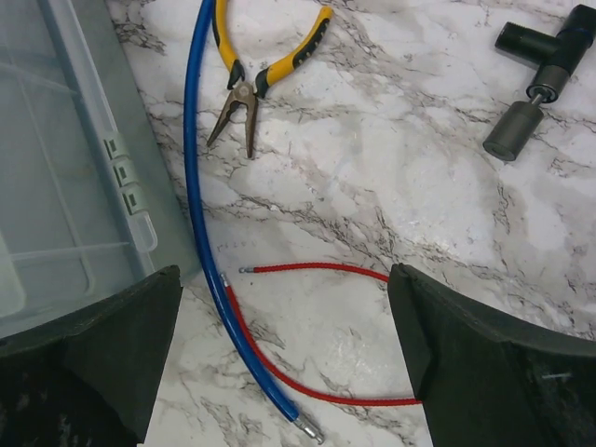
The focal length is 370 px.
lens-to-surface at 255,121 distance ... 338mm
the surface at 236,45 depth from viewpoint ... 346mm
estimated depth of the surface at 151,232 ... 238mm
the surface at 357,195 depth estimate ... 328mm
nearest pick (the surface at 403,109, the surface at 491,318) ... The surface at 491,318
